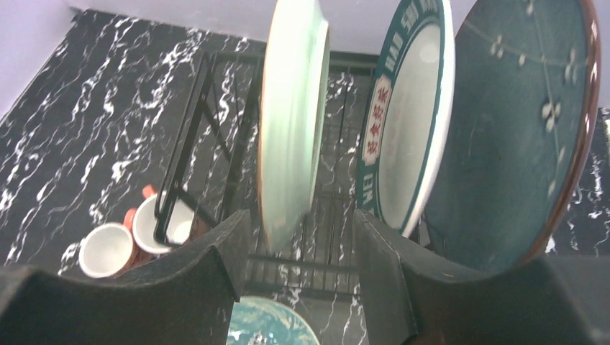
Range to point (35,57)?
67.2 centimeters.
Range to point (209,42)?
66.0 centimeters.
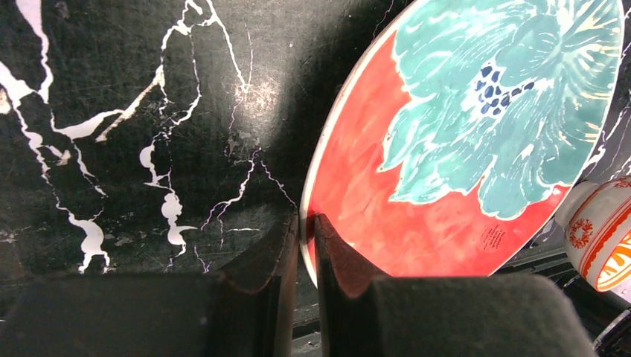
Range to point (100,64)?
10.7 centimeters.
Range to point (496,45)?
15.9 centimeters.
